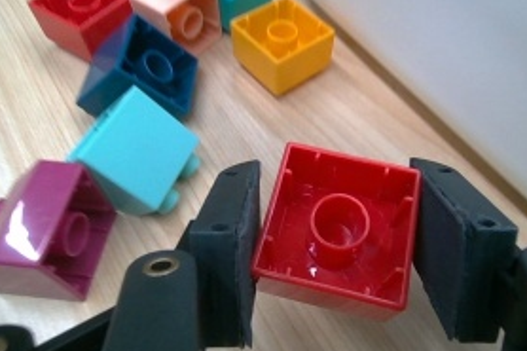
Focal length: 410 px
Prompt: If this photo were rotated a full 360 degrees, would the red block at column 82, row 8 end up to the right or left of the pink block at column 175, row 0?
Response: left

Prompt: With image x growing to the right, if the target is the pink block at column 175, row 0 and the gripper is at the red block at column 82, row 8, is the error (target x minus gripper x) positive or negative?
Response: positive

Prompt: If you pan a magnifier upward starting at the photo's bottom edge, which of the red block at column 82, row 8 or the square teal plastic brick at column 135, row 148 does it pass over first?
Response: the square teal plastic brick

